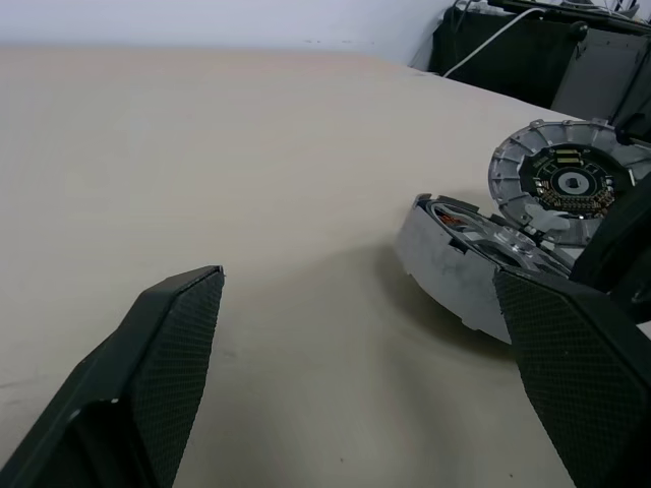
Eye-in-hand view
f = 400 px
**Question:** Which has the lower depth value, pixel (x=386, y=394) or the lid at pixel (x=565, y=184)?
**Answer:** Closer: pixel (x=386, y=394)

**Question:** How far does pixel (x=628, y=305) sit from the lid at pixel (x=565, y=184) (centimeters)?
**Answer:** Approximately 10.3 centimeters.

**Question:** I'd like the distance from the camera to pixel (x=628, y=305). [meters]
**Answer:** The depth is 0.118 meters.

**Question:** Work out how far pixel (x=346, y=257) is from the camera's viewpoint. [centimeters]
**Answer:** Roughly 19.9 centimeters.

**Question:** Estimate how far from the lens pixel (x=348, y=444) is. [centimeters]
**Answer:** I'd say 12.1 centimeters.

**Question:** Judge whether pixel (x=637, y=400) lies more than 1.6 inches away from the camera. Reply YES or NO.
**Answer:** YES

